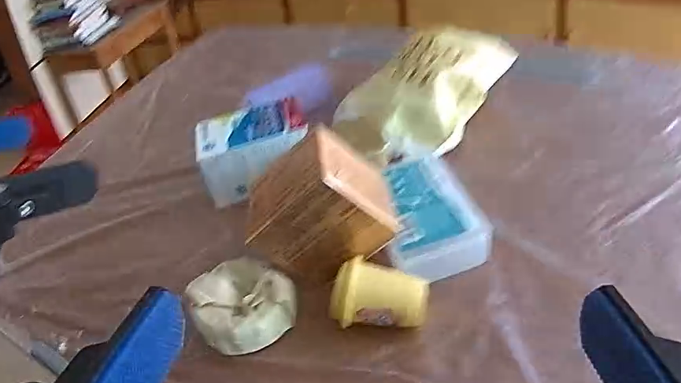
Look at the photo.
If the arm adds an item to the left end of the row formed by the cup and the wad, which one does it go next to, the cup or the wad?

the wad

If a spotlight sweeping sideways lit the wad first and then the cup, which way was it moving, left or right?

right

